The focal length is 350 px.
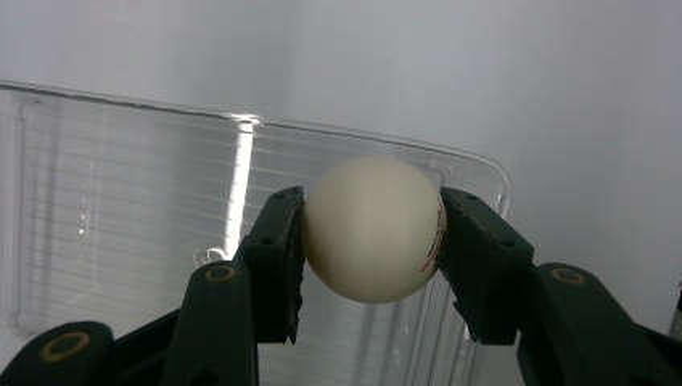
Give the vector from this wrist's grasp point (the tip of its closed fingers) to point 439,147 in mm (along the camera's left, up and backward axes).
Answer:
(-44, 33, -76)

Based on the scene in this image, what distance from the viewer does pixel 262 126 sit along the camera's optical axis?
197mm

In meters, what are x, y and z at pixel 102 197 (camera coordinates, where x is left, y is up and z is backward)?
(0.146, -0.002, -0.211)

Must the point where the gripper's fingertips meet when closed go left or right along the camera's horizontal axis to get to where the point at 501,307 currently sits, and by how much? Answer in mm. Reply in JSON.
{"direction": "right", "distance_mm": 21}

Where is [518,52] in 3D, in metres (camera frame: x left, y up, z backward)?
(-0.091, 0.073, -0.179)

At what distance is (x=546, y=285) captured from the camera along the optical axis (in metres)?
0.060

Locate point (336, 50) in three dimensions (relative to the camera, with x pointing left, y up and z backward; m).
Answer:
(0.002, 0.077, -0.188)

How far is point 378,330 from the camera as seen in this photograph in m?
0.206

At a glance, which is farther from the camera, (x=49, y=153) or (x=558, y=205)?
(x=49, y=153)

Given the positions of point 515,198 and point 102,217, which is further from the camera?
point 102,217

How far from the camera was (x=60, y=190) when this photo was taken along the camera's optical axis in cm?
21.4

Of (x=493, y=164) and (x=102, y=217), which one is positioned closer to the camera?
(x=493, y=164)

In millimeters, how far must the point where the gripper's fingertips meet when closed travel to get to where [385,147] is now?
86

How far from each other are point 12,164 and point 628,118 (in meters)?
0.353

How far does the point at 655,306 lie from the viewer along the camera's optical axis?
0.189m

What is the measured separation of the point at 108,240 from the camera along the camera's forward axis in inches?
8.47

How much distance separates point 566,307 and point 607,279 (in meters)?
0.177

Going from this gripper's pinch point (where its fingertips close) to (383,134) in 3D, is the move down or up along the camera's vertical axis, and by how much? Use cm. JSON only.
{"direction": "up", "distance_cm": 4.0}

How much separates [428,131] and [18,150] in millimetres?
247

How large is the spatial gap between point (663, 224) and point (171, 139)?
274mm

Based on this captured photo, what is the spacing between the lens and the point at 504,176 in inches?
7.39

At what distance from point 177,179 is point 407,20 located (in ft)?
0.513

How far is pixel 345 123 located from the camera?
19.3 cm

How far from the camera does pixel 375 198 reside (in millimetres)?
77

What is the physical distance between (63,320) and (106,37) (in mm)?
183
